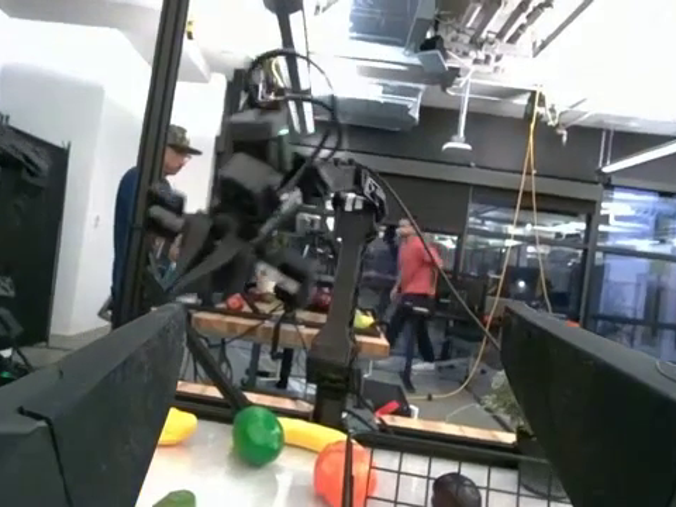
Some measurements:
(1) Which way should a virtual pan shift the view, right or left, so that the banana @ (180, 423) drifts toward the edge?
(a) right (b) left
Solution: a
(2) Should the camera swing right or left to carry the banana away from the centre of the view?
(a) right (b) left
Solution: a
